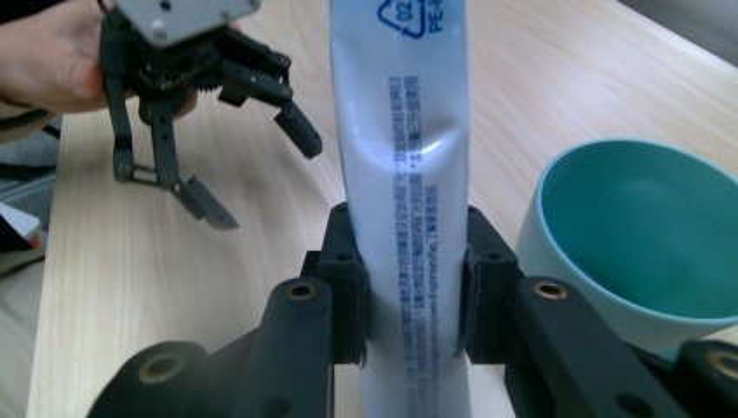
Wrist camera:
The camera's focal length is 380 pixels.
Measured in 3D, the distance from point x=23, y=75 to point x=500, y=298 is 28.6 cm.
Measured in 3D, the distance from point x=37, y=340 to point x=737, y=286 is 37.9 cm.
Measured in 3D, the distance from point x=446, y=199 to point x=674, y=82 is 38.8 cm.
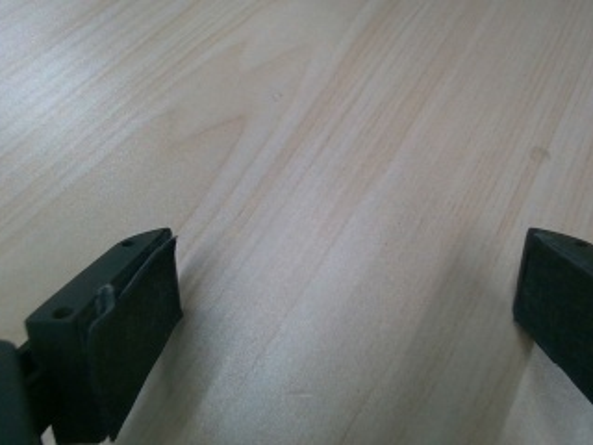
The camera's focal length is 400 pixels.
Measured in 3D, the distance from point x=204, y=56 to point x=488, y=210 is 11.0 cm.
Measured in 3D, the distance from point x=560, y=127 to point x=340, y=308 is 9.5 cm.
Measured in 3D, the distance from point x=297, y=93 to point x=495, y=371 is 10.1 cm.
